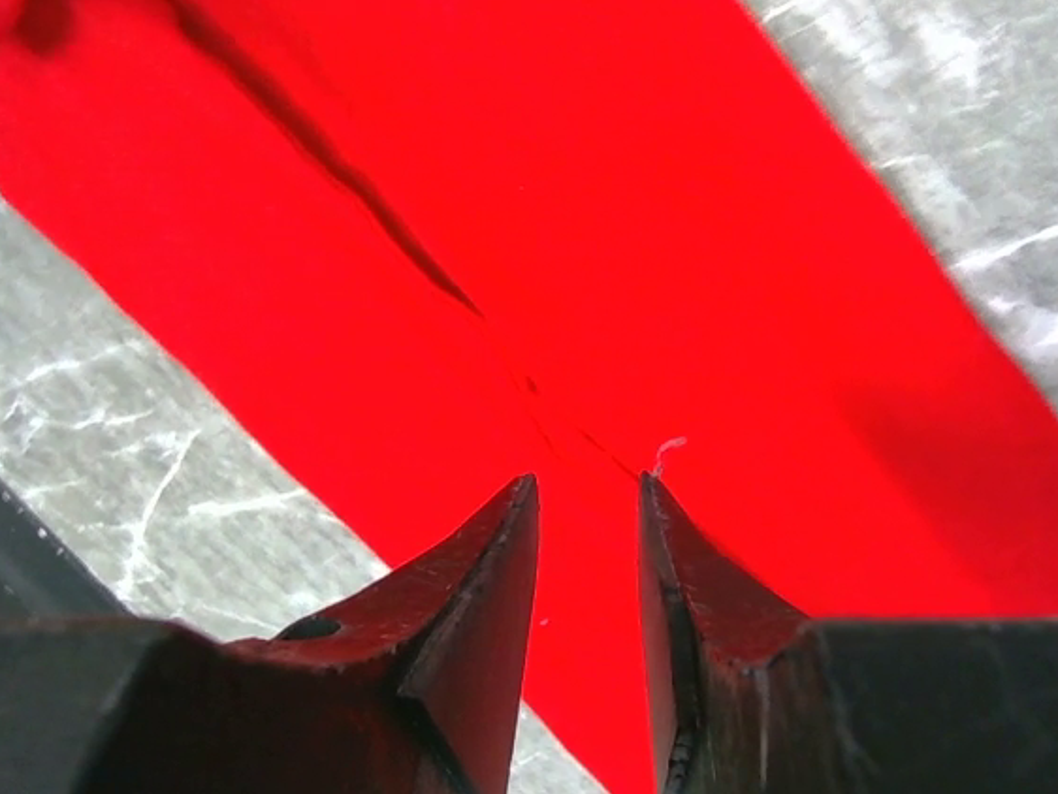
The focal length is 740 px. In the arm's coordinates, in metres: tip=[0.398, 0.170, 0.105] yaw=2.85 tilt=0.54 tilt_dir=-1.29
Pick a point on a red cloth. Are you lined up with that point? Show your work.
Red cloth: pixel (473, 219)
Going straight down, the gripper lands at: (685, 353)
Gap right in the picture ~ -0.066 m
Gap up in the picture ~ 0.036 m
Picture right, in the arm's axes = (cos(yaw), sin(yaw)) = (cos(2.85), sin(2.85)) = (-0.958, 0.287)
Picture up, in the arm's axes = (-sin(yaw), cos(yaw)) = (-0.287, -0.958)
Move = gap right * picture right + gap up * picture up = -0.066 * (-0.958, 0.287) + 0.036 * (-0.287, -0.958) = (0.053, -0.053) m
Goal = tip + move = (0.398, 0.170) + (0.053, -0.053) = (0.451, 0.117) m
Distance to move = sqrt(0.053**2 + (-0.053)**2) = 0.075 m
Lined up (within 0.02 m)? 0.075 >= 0.02, so no
